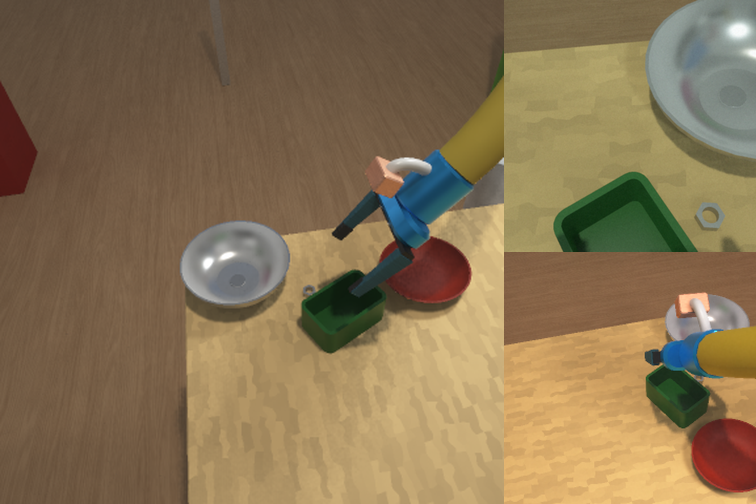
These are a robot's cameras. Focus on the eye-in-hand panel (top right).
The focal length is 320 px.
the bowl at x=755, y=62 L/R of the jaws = right
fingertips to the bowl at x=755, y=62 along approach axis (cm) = 21.9
